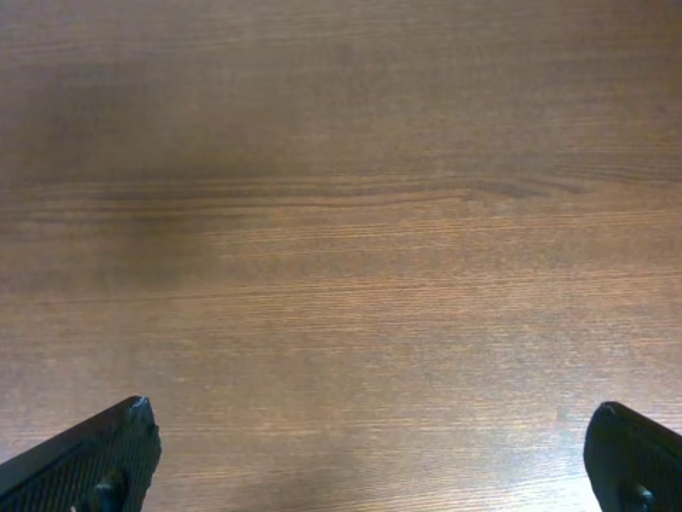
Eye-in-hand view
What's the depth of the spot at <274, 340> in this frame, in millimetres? 367 mm
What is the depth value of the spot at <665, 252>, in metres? 0.360 m
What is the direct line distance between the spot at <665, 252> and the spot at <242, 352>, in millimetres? 353 mm
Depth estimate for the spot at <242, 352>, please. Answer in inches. 14.4 in
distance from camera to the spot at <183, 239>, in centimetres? 39.7 cm
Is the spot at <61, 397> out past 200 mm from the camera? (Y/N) Y
